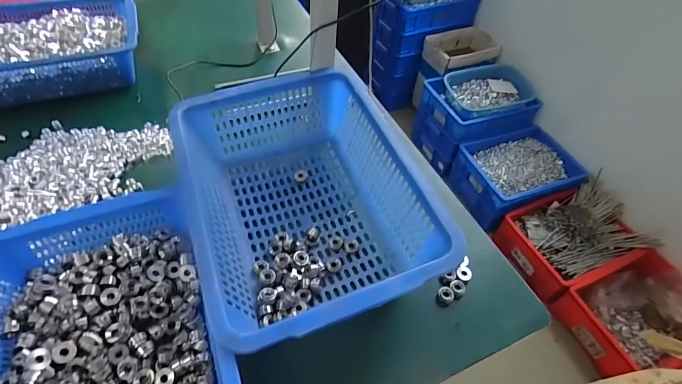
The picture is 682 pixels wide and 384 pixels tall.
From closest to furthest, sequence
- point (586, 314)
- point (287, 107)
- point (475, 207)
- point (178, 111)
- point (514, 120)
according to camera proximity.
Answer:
point (178, 111) → point (287, 107) → point (586, 314) → point (475, 207) → point (514, 120)

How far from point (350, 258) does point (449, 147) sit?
1.212 meters

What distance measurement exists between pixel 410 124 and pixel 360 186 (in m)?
1.574

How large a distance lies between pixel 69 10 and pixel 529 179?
5.059ft

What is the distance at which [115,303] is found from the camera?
1.342ft

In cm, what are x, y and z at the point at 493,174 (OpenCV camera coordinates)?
(60.8, -6.8, 146.3)

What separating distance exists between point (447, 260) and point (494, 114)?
133.5cm

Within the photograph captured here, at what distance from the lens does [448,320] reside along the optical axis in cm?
45.7

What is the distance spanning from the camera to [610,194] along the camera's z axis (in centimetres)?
154.3

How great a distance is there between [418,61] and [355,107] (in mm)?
1453

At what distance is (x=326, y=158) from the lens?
1.973 feet

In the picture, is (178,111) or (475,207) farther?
(475,207)

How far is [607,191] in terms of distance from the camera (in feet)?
5.050

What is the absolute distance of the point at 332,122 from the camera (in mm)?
609

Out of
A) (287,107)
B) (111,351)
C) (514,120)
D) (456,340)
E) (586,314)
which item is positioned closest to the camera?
(111,351)

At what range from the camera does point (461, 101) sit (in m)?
1.605

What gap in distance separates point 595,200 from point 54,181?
1.772m

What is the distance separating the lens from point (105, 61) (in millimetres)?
651

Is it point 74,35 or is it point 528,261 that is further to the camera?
point 528,261

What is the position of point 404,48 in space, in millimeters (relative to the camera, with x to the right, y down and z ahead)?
(305, -695, 1775)

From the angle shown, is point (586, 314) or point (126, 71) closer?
point (126, 71)

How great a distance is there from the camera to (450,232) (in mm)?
396

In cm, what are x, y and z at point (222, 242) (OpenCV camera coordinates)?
(-14.0, 6.0, 43.7)
